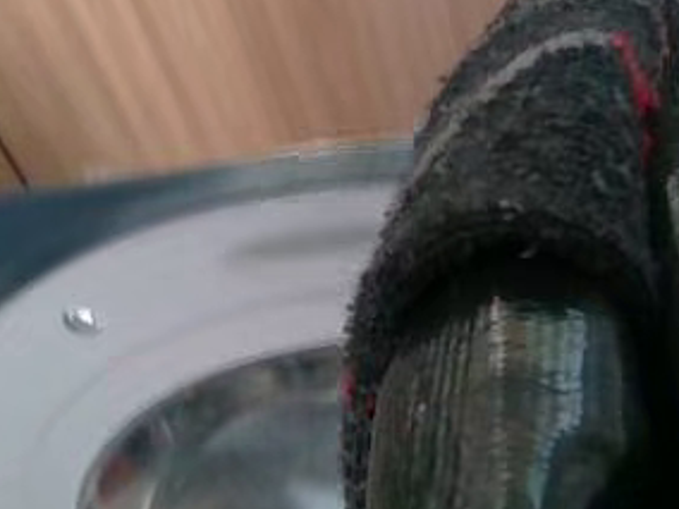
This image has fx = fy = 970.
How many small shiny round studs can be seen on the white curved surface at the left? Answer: One
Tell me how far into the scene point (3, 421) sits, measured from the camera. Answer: About 40.2 cm.
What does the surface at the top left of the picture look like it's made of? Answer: Light brown wood
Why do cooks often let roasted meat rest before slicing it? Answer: Resting helps the meat keep more of its juices when it is cut.
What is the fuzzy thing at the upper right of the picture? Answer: Dark grey fabric, probably a sock
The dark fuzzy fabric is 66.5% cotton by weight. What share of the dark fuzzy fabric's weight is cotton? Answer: 66.5%
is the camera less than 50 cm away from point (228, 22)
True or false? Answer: False.
